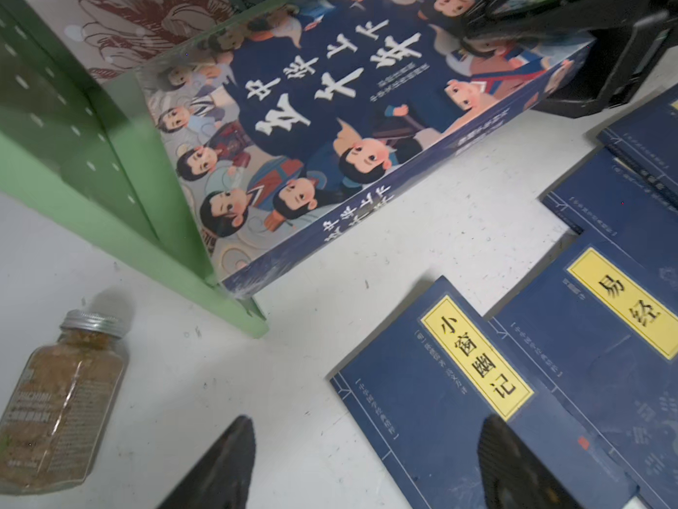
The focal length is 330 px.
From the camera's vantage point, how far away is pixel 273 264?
0.557 feet

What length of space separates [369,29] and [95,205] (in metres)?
0.189

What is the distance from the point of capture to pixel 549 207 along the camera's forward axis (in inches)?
12.29

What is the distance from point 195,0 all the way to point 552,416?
60.4 centimetres

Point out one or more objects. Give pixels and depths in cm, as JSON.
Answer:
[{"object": "large cartoon book", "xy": [329, 123], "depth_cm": 18.8}, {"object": "spice jar", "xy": [49, 413], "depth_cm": 25.2}]

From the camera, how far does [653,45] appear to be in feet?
0.523

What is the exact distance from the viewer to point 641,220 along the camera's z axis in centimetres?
28.6

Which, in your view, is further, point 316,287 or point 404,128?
point 316,287

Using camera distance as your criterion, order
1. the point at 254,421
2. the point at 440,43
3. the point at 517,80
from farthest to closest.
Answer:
the point at 254,421, the point at 440,43, the point at 517,80

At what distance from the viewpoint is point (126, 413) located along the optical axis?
0.294 m

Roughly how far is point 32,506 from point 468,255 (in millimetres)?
399

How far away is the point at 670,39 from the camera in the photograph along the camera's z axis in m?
0.157

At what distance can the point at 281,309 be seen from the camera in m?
0.312

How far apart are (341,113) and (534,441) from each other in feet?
0.815

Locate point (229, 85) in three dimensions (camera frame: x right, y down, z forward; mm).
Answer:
(-70, -102, 215)

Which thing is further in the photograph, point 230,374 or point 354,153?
point 230,374

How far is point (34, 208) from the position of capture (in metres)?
0.112

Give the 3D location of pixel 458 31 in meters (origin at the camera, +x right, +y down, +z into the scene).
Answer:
(0.075, -0.129, 0.195)
